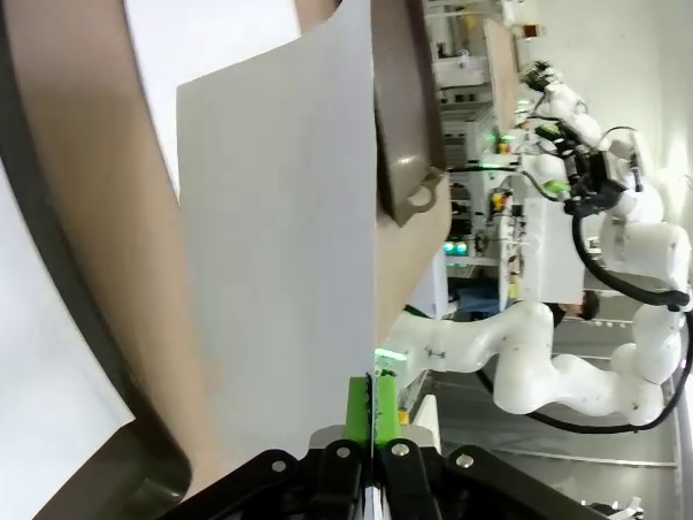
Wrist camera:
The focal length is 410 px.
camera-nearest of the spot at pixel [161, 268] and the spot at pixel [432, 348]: spot at pixel [161, 268]
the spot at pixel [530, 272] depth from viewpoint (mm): 2245
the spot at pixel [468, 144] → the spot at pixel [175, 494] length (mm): 2109
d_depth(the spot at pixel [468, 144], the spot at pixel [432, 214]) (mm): 1226
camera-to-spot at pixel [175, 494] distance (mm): 267
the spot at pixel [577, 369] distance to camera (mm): 780
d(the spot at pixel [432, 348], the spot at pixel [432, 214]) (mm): 284
